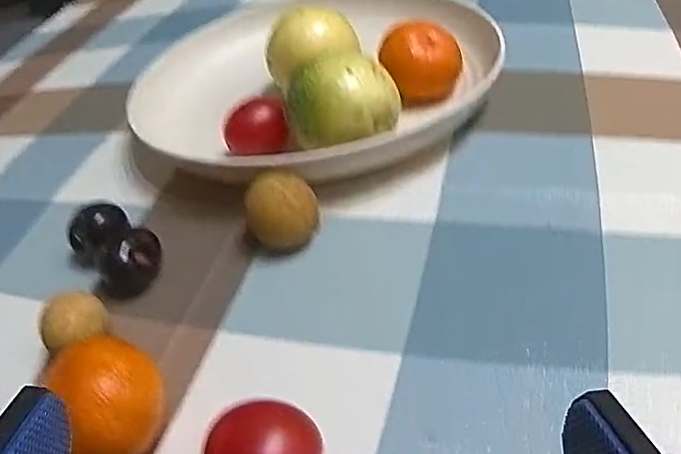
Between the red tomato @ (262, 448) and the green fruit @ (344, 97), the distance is 0.140 m.
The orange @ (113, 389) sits 0.159 m from the camera.
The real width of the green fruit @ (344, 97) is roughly 0.045 m.
